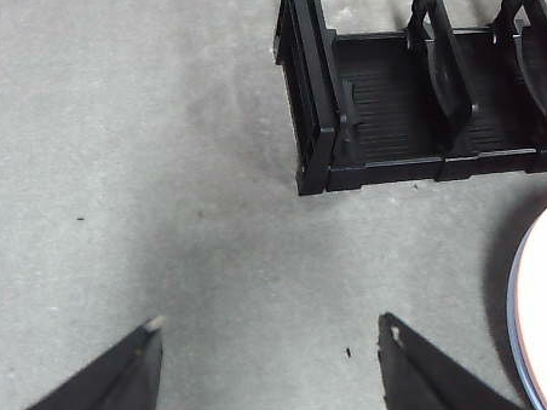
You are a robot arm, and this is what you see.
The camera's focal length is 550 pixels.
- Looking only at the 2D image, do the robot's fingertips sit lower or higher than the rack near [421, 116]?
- lower
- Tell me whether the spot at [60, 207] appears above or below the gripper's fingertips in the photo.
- above
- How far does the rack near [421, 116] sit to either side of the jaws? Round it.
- right: 0.10 meters
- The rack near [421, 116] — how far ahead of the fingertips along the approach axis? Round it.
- 0.28 meters
